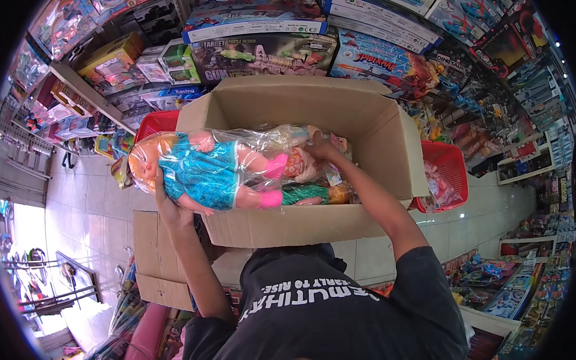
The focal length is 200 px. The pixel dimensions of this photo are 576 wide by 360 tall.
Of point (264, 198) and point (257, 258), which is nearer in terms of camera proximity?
point (264, 198)

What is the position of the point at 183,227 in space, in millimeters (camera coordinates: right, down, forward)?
(-195, 88, 318)

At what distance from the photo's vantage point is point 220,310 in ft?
1.077

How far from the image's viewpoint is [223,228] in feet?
1.371

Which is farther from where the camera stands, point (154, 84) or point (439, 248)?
point (439, 248)

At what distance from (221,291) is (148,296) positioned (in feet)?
1.800

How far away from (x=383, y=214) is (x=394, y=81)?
0.523 m

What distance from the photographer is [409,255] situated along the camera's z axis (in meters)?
0.238

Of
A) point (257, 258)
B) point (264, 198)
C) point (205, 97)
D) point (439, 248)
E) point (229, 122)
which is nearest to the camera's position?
point (264, 198)

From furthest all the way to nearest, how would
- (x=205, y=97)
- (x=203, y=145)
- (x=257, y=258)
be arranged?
(x=257, y=258) → (x=205, y=97) → (x=203, y=145)

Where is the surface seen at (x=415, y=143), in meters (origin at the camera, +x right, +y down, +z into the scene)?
(0.379, -0.107, 0.486)

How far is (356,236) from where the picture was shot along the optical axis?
0.481m

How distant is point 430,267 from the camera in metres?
0.202

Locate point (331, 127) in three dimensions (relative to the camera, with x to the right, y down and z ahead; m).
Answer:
(0.160, -0.192, 0.691)

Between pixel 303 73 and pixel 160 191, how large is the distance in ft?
1.827

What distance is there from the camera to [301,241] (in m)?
0.462

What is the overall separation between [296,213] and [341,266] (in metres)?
0.199

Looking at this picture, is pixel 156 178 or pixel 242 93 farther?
pixel 242 93

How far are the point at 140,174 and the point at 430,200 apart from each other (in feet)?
2.729

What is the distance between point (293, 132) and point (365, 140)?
27.5 centimetres

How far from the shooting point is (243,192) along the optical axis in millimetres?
323

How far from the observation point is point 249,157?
12.00 inches

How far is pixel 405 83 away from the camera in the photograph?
56.5 centimetres
